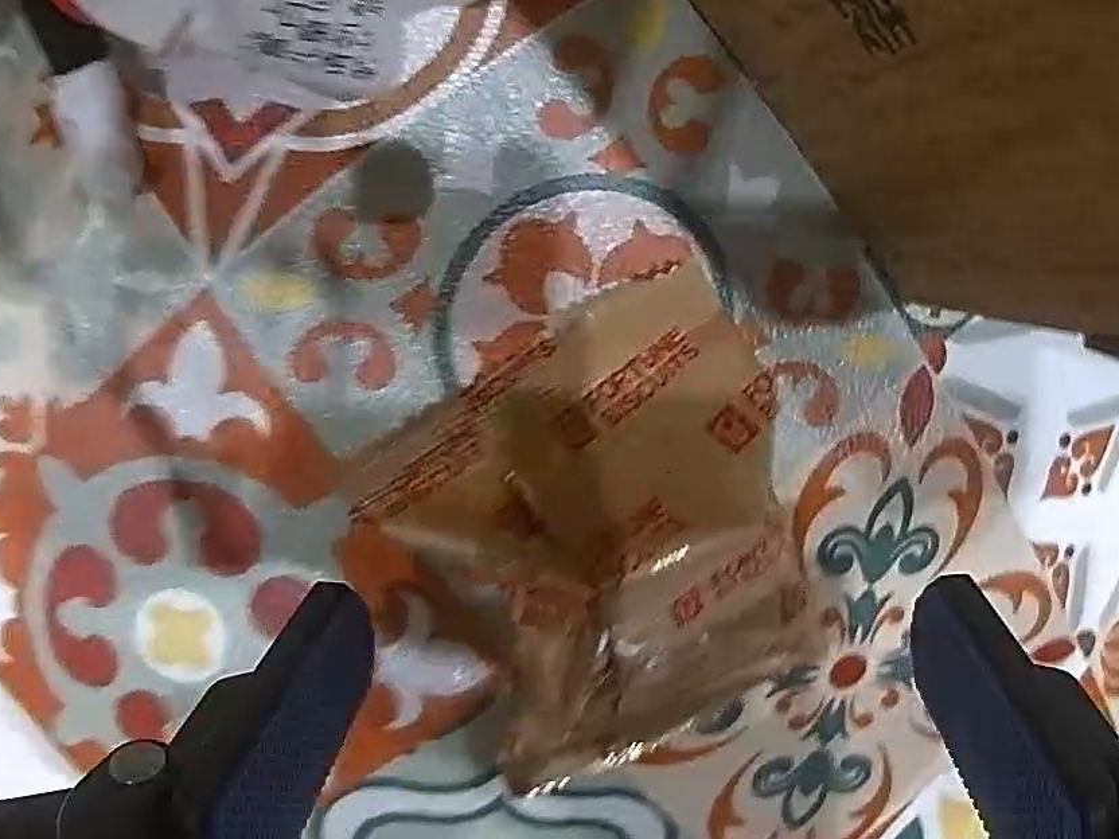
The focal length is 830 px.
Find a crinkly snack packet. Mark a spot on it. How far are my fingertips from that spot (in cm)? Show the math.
Where the fingertips would meet: at (644, 595), depth ≈ 12.9 cm
Crinkly snack packet: at (613, 531), depth ≈ 11.4 cm
Ahead = object depth − fingertip depth = 11.4 − 12.9 = -1.5 cm
Right of the fingertips ≈ -0.4 cm
Down from the fingertips ≈ -1.4 cm
Total distance = √(ahead² + right² + down²) = √((-1.5)² + (-0.4)² + (-1.4)²) = 2.1 cm
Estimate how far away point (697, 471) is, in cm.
12.2
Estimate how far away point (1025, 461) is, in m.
0.17
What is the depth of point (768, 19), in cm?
11.6
